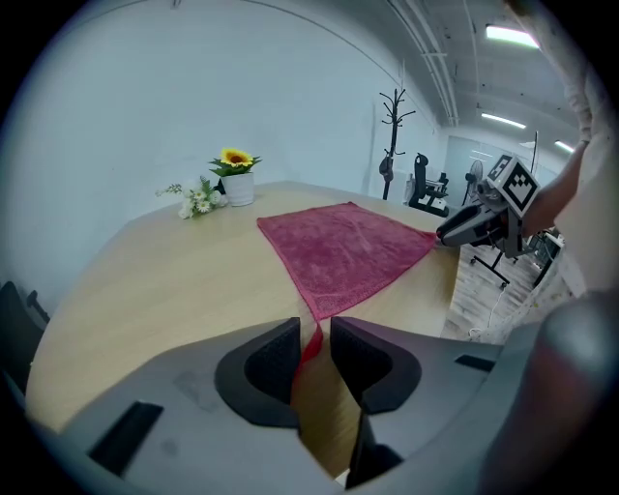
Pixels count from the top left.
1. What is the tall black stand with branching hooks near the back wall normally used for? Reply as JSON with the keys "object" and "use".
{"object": "coat rack", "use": "hanging coats, hats and bags"}
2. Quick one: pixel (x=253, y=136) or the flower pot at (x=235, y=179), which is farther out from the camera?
That would be pixel (x=253, y=136).
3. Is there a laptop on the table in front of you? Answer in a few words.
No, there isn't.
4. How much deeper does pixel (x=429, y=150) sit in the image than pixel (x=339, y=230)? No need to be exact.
Close to 218 centimetres.
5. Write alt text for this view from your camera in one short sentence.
Two grippers hold opposite corners of a dark pink cloth on a light wooden table, with a potted sunflower behind it.
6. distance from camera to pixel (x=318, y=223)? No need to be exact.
Estimated at 29 centimetres.
